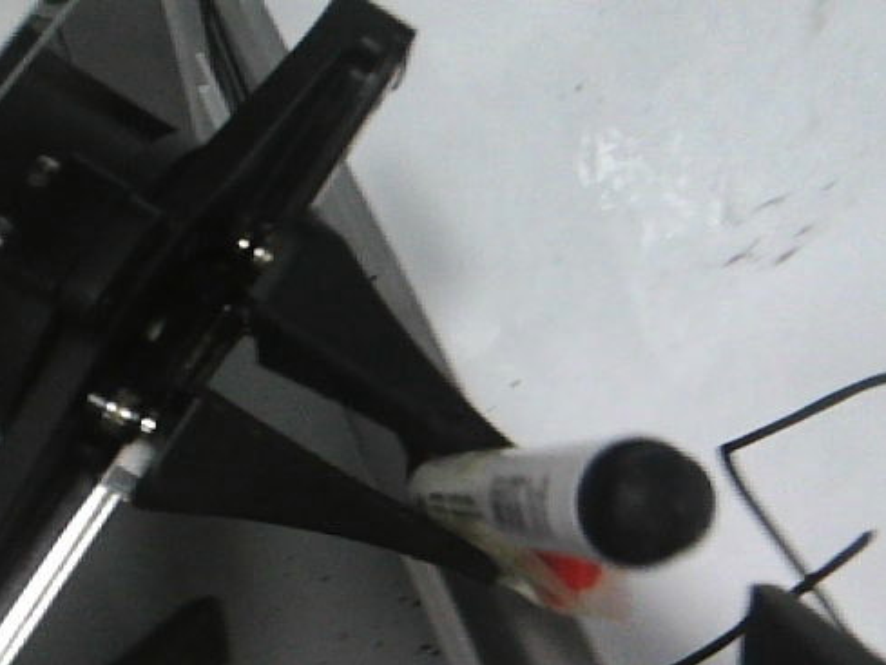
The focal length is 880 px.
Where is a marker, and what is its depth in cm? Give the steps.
Position in the image: (627, 502)
Opposite edges: (561, 446), (561, 553)
Size in the image = 553 - 446 = 107 px
True size ≈ 1.4 cm
Depth = focal length × true size / size in the image = 880 × 1.4 / 107 = 11.5 cm
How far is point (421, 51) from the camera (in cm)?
31.4
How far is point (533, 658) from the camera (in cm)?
25.7
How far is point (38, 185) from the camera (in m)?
0.14
